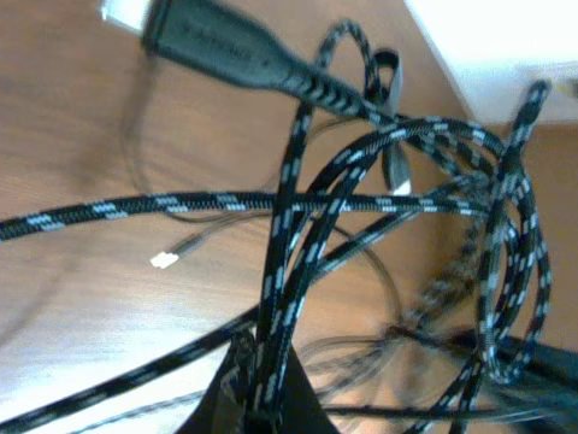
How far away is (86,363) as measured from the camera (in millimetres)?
289

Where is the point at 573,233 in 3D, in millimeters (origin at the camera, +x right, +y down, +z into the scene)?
(576, 33, 815)

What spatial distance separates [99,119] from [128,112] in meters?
0.023

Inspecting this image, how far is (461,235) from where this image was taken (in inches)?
38.27

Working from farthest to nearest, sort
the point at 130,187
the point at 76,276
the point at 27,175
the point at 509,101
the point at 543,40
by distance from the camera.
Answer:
the point at 509,101 > the point at 543,40 > the point at 130,187 > the point at 76,276 > the point at 27,175

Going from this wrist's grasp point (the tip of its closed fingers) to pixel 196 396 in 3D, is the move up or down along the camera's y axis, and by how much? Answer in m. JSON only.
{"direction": "down", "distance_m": 0.143}

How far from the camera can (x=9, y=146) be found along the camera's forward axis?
0.232 meters

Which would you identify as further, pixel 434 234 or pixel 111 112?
pixel 434 234

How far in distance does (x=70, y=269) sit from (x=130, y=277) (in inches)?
1.93

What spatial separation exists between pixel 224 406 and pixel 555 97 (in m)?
0.911

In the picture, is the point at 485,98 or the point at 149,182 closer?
the point at 149,182

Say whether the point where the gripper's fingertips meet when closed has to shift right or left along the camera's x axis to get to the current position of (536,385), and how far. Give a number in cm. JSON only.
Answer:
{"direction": "right", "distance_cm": 9.0}

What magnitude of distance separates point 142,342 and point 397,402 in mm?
659

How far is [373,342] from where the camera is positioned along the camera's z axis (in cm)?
68.4

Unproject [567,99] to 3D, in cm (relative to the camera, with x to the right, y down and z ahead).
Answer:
(52.8, -22.3, 76.3)

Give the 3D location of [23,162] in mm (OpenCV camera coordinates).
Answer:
(-169, -35, 239)

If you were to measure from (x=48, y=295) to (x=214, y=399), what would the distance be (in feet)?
0.828

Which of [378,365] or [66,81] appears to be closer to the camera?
[66,81]

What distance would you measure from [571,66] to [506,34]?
0.136m

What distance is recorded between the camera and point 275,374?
0.073 m

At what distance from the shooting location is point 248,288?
0.419 m

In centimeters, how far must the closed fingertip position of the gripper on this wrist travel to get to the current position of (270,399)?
3.0

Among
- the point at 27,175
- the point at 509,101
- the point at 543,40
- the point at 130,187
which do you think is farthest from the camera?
the point at 509,101

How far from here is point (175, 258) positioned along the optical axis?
0.340m

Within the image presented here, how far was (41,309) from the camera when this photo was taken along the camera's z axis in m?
0.260

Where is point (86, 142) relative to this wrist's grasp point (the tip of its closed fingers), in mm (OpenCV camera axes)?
(-137, -86, 173)

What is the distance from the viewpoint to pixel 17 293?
0.810 feet
